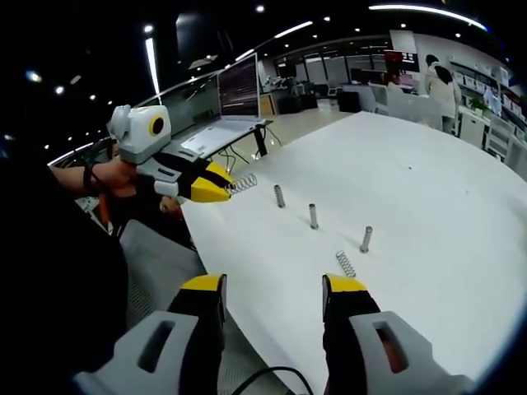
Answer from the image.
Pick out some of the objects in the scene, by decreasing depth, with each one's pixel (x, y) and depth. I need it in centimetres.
1. computer monitor: [286, 70], 419.5 cm
2. gray mesh chair: [380, 91], 159.3 cm
3. white desk: [221, 134], 57.0 cm
4. computer monitor: [238, 85], 53.8 cm
5. metal bolt: [279, 195], 39.1 cm
6. metal bolt: [314, 225], 33.4 cm
7. metal bolt: [364, 248], 26.1 cm
8. gray mesh chair: [158, 266], 24.1 cm

